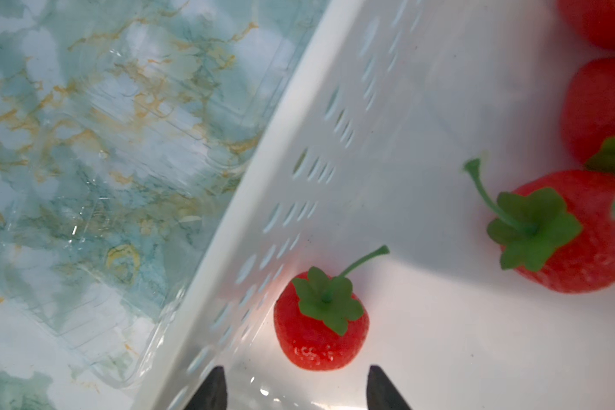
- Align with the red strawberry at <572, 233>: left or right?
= right
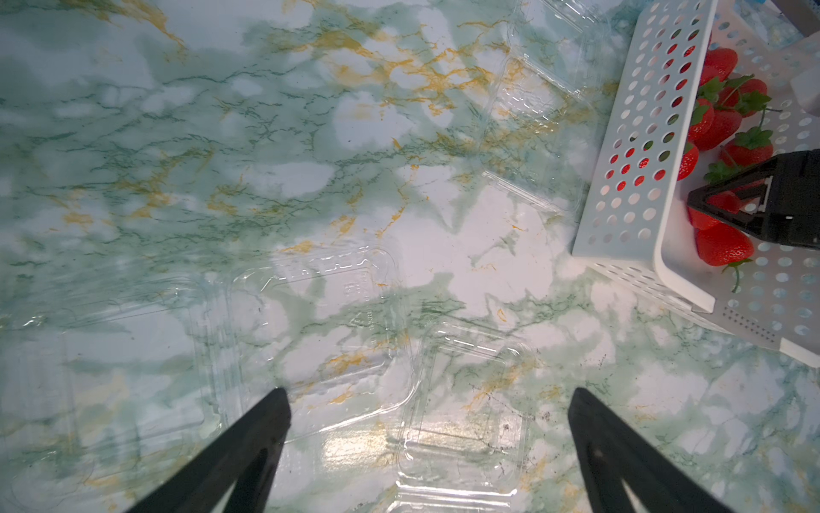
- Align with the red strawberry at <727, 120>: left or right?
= right
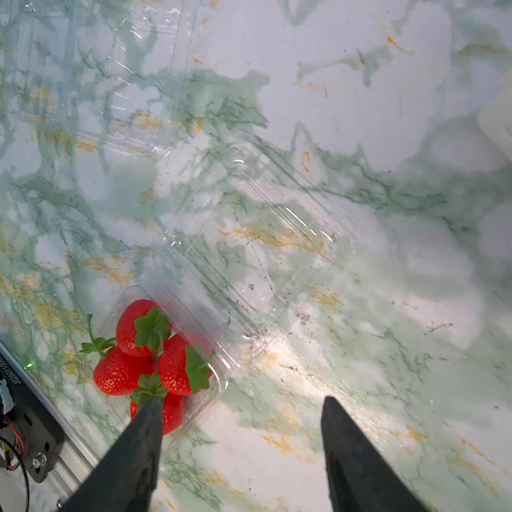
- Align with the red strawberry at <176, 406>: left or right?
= left
